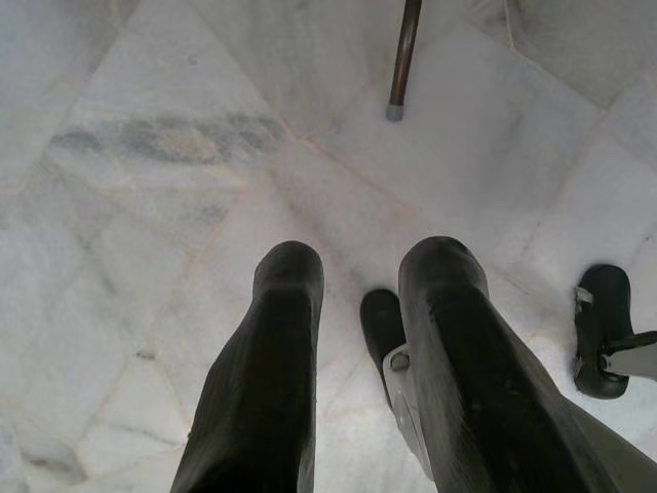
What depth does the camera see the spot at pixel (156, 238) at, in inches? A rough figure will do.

26 inches

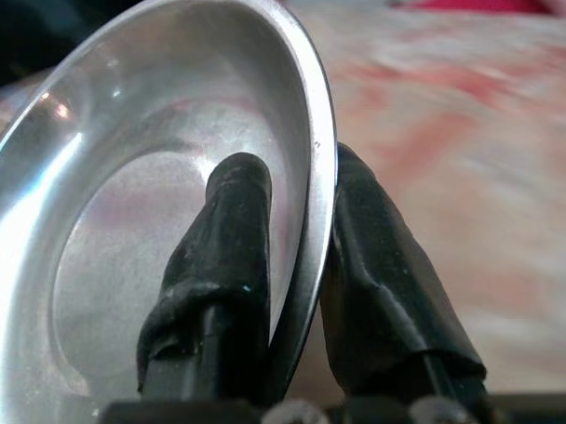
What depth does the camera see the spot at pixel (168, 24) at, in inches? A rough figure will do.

6 inches

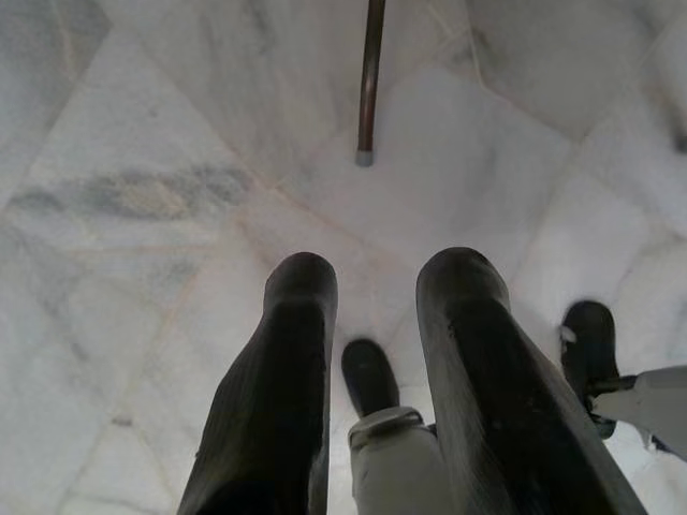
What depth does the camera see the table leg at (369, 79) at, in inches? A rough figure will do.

21 inches

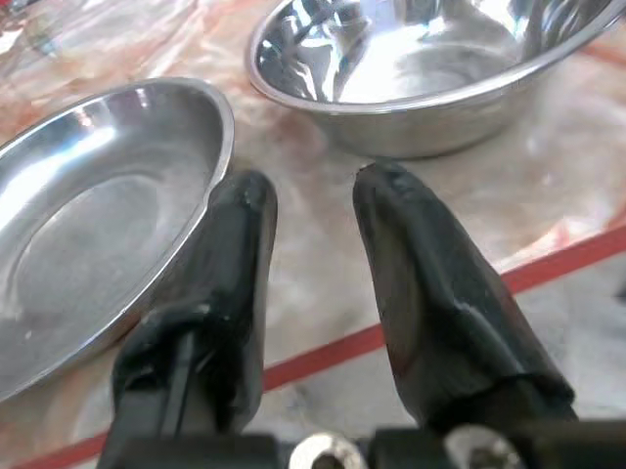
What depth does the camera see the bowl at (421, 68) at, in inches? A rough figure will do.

8 inches

